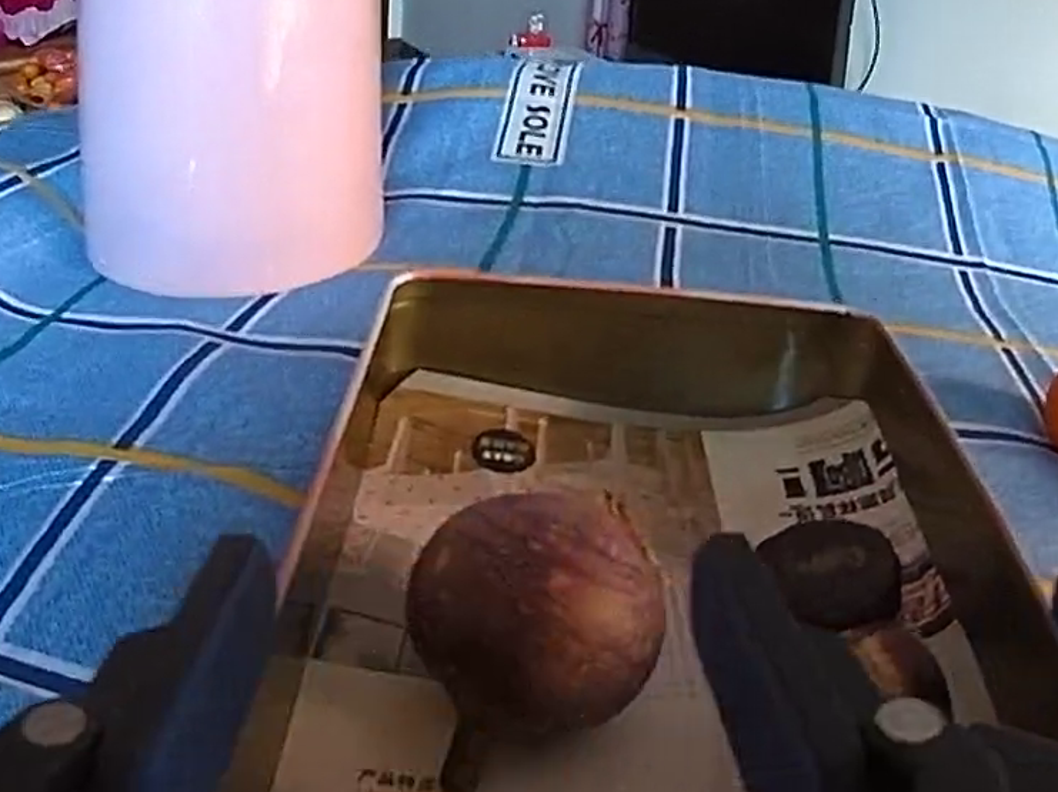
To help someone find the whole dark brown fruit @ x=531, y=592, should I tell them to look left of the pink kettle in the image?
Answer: no
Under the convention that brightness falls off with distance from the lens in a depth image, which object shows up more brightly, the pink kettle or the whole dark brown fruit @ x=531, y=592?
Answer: the whole dark brown fruit
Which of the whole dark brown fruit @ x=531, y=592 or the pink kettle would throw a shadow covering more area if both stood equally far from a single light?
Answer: the pink kettle
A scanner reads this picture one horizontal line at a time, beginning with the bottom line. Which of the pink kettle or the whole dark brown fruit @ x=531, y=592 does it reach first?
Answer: the whole dark brown fruit
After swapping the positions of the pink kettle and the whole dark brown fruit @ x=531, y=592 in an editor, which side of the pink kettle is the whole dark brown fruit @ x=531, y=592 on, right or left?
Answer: left
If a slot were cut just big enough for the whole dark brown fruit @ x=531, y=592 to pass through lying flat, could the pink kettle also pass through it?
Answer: no
